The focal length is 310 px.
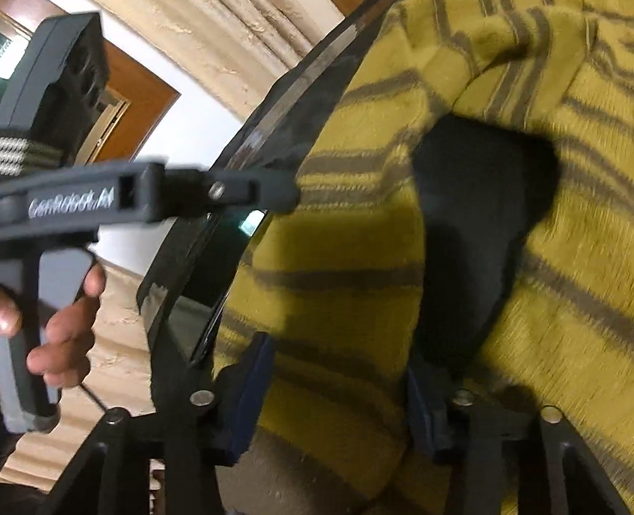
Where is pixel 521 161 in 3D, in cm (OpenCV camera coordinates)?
(10.1, -4.8, 12.3)

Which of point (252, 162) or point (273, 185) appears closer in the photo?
point (273, 185)

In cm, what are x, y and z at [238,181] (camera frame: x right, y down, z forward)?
(-3.4, -3.2, 12.6)

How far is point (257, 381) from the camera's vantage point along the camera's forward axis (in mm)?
91

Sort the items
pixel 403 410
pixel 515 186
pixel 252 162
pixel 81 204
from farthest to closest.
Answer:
pixel 252 162, pixel 515 186, pixel 403 410, pixel 81 204

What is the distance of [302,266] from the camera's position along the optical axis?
5.28 inches

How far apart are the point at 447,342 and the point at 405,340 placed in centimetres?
2.9

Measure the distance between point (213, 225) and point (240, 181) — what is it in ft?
0.624

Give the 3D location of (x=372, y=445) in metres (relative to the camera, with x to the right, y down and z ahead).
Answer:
(0.019, 0.067, 0.094)

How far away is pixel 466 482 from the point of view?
47mm

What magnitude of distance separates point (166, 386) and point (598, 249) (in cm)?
32.0

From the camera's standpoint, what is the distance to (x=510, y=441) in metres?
0.060

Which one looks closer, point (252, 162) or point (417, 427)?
point (417, 427)

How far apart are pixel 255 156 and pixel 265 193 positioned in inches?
8.21

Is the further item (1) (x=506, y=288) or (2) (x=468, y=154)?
(2) (x=468, y=154)

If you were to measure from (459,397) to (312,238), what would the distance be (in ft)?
0.289

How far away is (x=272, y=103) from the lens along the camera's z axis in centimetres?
37.6

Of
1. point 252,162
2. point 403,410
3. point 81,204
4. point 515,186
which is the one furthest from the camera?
point 252,162

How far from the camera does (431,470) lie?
0.085m

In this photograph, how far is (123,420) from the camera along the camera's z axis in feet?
0.218

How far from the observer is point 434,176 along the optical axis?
6.09 inches

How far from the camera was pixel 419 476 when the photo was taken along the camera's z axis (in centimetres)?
8.7

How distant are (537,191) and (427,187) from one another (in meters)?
0.060
